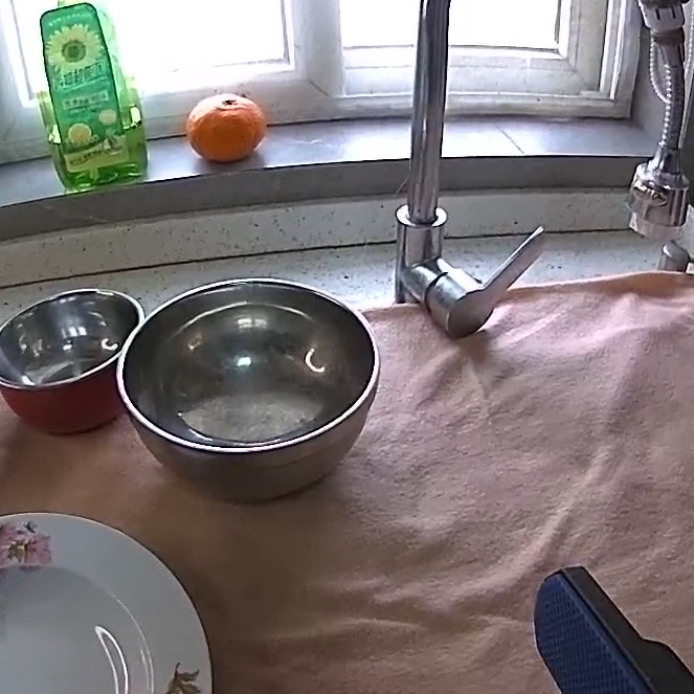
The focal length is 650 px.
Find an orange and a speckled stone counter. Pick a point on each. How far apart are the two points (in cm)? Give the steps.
Orange: at (225, 129), depth ≈ 56.5 cm
Speckled stone counter: at (574, 252), depth ≈ 59.7 cm
Gap across the image ≈ 36.6 cm
Depth gap = 59.7 - 56.5 = 3.2 cm
Distance = sqrt(gap across the image^2 + depth gap^2) = sqrt(36.6^2 + 3.2^2) = 36.7 cm
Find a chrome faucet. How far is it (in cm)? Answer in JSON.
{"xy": [432, 74], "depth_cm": 37.9}
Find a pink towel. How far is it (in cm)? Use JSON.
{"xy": [574, 472], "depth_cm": 36.3}
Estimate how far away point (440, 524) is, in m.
0.35
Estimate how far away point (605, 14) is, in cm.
61.3
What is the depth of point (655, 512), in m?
0.33
